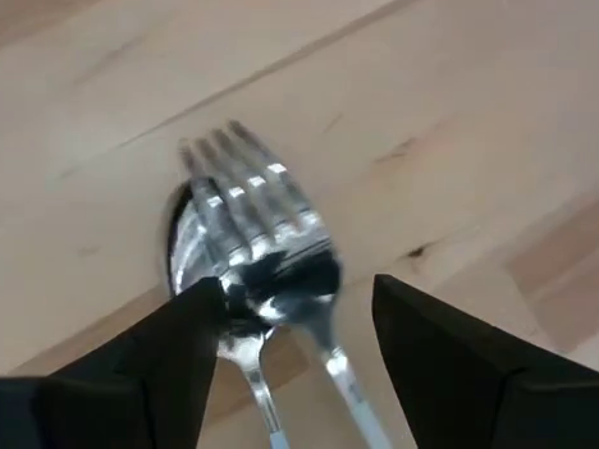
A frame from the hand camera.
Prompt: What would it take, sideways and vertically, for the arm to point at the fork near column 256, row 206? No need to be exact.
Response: Left by 9 mm and up by 19 mm

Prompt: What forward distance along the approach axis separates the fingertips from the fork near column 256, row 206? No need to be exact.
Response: About 17 mm

